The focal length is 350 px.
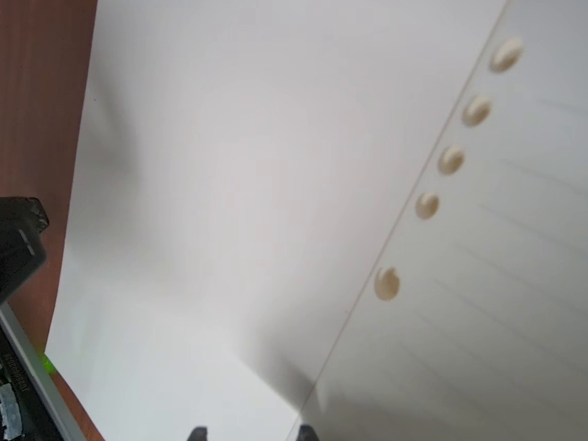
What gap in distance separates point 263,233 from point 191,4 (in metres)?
0.07

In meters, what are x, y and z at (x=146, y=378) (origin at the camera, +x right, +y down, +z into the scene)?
(-0.064, 0.064, 0.142)

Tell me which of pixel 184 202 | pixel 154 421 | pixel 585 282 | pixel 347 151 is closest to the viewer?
pixel 585 282

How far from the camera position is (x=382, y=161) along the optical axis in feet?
0.29

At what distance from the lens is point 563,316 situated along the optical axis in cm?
7.3

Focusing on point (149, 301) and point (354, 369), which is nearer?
point (354, 369)

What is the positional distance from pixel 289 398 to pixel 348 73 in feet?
0.29

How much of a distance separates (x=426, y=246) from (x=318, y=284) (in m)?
0.03

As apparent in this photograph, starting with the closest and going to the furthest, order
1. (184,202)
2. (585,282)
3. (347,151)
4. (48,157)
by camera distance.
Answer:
(585,282) < (347,151) < (184,202) < (48,157)

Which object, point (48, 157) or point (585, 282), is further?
point (48, 157)

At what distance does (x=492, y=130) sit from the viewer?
7.7 centimetres

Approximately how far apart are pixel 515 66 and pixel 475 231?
31 mm

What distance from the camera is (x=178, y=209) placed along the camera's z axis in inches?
4.86

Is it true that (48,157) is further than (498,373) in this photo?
Yes

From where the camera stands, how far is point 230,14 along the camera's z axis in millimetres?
107

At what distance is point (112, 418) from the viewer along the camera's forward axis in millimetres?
163

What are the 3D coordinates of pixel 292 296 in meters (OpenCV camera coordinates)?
(-0.001, 0.021, 0.103)

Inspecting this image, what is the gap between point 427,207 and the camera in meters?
0.08

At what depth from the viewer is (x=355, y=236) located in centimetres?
9.3

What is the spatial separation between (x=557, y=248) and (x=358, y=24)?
0.205 feet

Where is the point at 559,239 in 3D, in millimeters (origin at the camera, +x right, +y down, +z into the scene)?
(51, 4, 73)

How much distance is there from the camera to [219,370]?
0.12 metres
